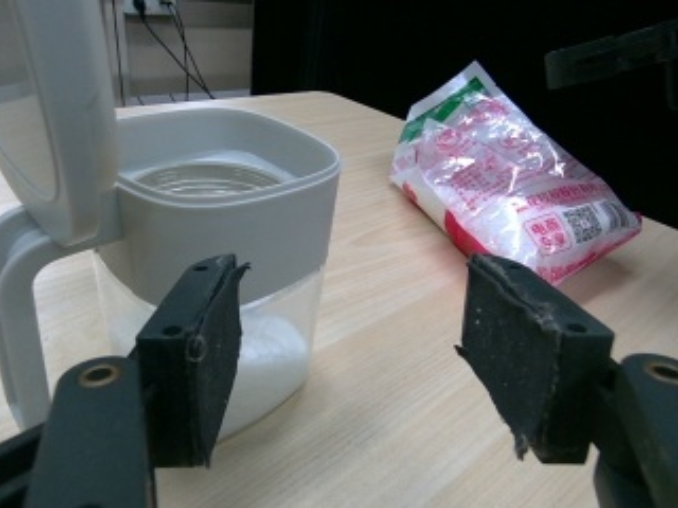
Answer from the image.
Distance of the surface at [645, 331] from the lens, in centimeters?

Its depth is about 28.1 centimeters.

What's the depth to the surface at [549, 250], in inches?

Around 10.9 inches.

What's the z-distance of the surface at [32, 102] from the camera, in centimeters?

The camera is 8.0 centimeters from the surface at [32, 102].

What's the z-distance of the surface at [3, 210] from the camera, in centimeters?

It's about 28.3 centimeters away.

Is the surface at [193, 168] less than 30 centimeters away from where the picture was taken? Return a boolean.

true

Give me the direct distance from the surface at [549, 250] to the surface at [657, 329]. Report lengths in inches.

About 3.3 inches, straight-line.

